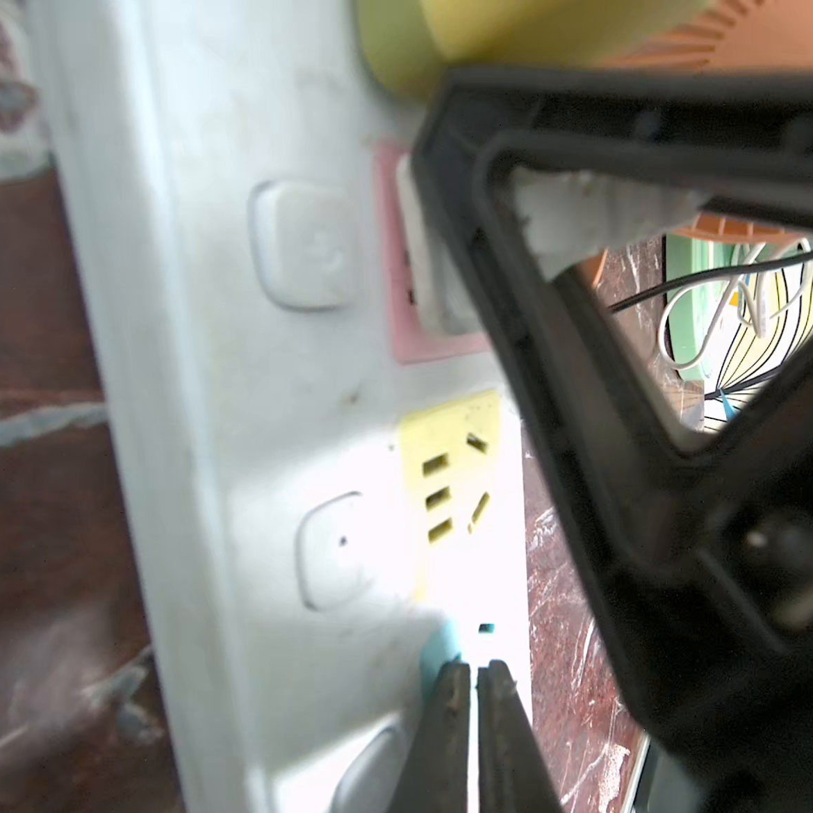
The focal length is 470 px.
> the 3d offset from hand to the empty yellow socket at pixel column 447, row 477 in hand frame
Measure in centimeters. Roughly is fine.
0cm left, then 4cm up, then 1cm forward.
